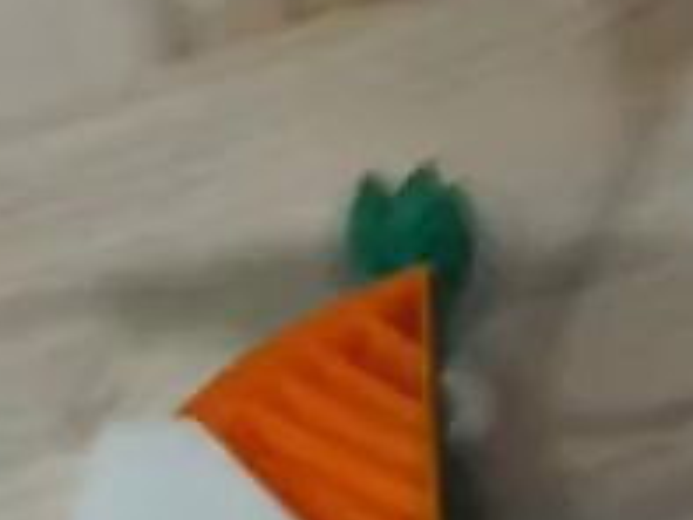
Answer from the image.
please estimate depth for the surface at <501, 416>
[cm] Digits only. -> 33.6
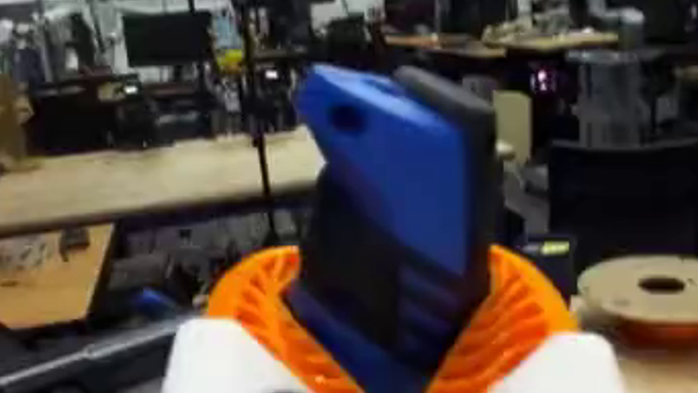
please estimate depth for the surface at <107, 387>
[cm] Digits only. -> 28.1
